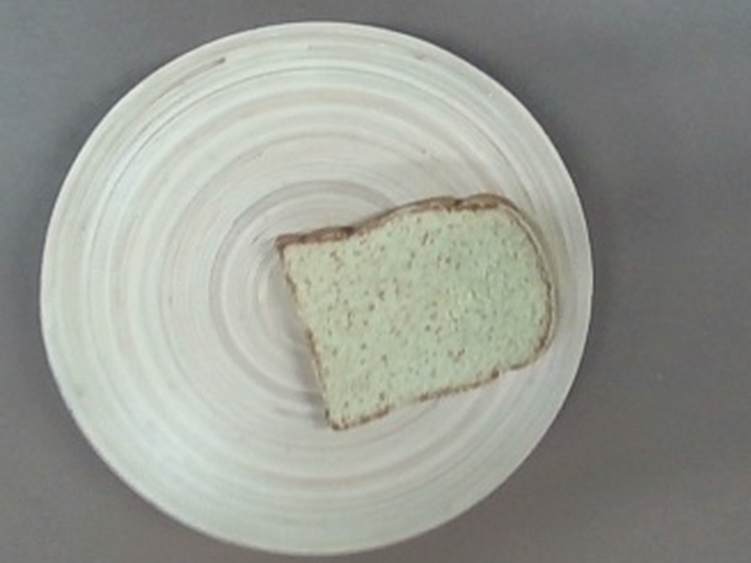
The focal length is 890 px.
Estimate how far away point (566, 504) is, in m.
0.590
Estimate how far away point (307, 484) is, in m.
0.532
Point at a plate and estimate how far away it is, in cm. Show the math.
Location: (278, 129)
Endpoints: (42, 288), (591, 288)
Apparent span = 591 − 42 = 549 px
Real span ≈ 30.1 cm
Depth = focal length × real span / apparent span = 890 × 30.1 / 549 = 48.8 cm
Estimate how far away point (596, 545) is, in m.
0.600
